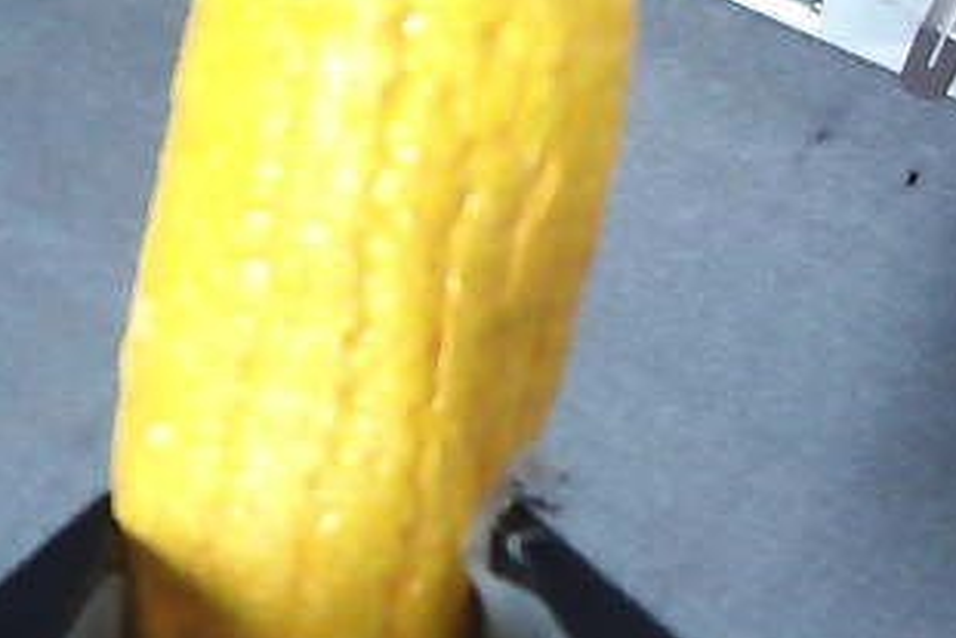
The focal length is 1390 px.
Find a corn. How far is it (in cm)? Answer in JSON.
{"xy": [390, 235], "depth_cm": 10.6}
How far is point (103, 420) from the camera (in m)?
0.390
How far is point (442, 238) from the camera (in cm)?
10.7
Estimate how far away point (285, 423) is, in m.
0.109
